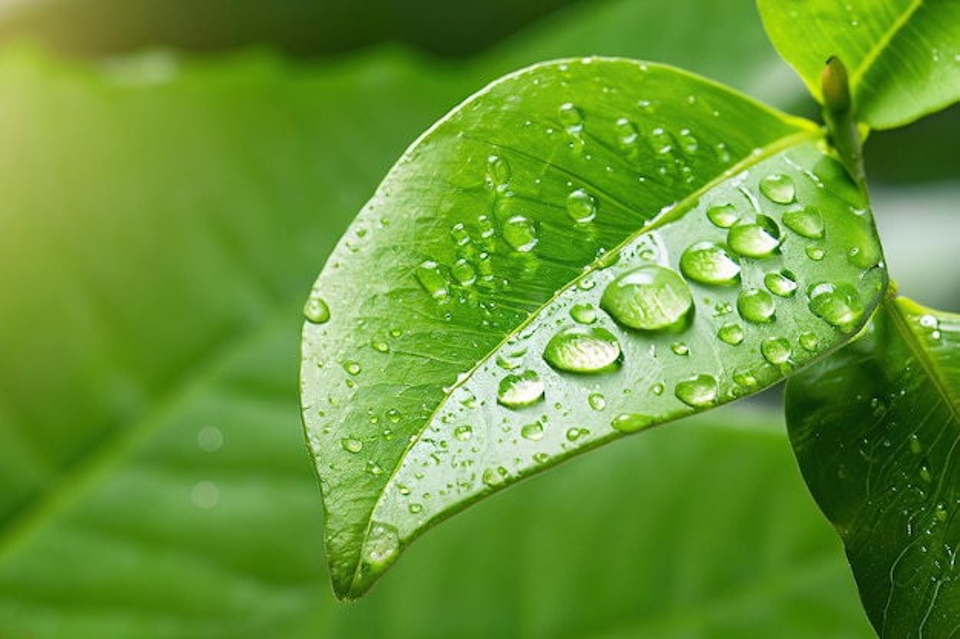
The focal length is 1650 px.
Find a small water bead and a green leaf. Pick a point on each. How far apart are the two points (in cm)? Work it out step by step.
Small water bead: pixel (649, 299), depth ≈ 13.5 cm
Green leaf: pixel (568, 288), depth ≈ 13.9 cm
Offset across the image ≈ 0.7 cm
Depth offset = 13.9 - 13.5 = 0.4 cm
Total distance = √(offset across the image² + depth offset²) = √(0.7² + 0.4²) = 0.8 cm
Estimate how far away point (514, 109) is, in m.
0.146
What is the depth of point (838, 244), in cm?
14.1
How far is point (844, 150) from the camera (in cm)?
16.0
